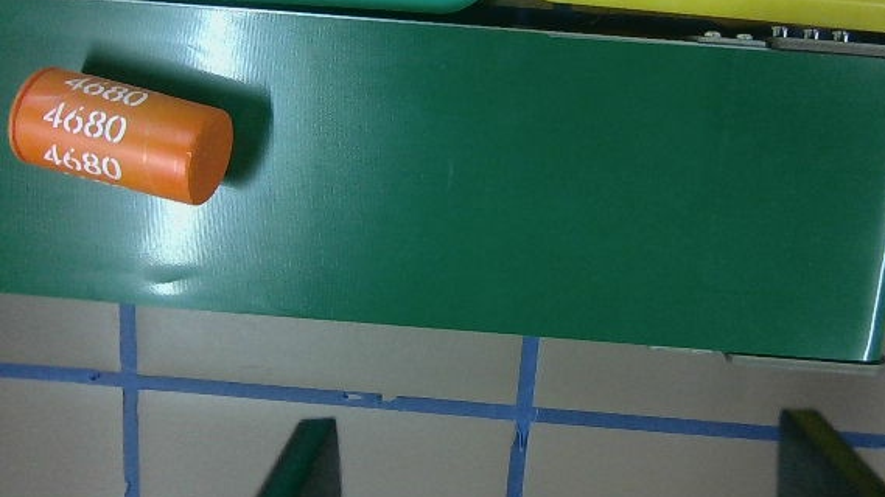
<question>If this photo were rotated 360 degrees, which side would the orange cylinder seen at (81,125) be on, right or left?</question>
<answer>left</answer>
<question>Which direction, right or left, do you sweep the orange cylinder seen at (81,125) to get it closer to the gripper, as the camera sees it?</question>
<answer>right</answer>
